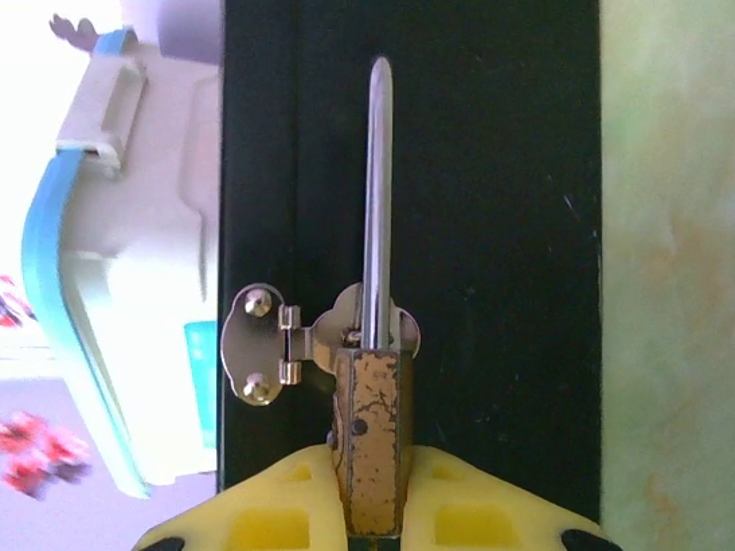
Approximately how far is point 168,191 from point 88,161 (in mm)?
41

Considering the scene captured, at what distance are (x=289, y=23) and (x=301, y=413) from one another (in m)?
0.072

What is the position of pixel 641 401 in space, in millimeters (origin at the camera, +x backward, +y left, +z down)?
(-106, -56, 26)

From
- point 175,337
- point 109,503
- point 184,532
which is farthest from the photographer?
point 109,503

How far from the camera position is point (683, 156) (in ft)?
0.323

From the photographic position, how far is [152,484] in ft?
1.426

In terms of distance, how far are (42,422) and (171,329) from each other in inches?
21.28

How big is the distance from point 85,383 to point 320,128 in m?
0.267

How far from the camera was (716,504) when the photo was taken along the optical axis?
0.091m

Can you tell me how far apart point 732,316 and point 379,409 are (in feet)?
0.207

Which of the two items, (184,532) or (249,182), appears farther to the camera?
(249,182)

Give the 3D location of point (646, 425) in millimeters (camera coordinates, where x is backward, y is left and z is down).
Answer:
(-105, -56, 30)

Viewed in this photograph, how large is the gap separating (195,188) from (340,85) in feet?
0.688

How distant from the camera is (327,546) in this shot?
6.1cm

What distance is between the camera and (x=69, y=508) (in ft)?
2.066

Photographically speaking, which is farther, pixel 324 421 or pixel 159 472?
pixel 159 472

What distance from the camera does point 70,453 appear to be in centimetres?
66.9

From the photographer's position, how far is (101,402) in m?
0.311

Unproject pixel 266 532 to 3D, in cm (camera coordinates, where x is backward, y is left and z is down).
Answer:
(-6.9, 1.3, 3.4)

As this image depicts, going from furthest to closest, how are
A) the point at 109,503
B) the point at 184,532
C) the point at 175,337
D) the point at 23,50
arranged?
the point at 109,503, the point at 23,50, the point at 175,337, the point at 184,532

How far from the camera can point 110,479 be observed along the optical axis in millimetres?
658

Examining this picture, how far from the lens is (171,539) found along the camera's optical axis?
64 millimetres

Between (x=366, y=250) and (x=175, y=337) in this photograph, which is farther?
(x=175, y=337)
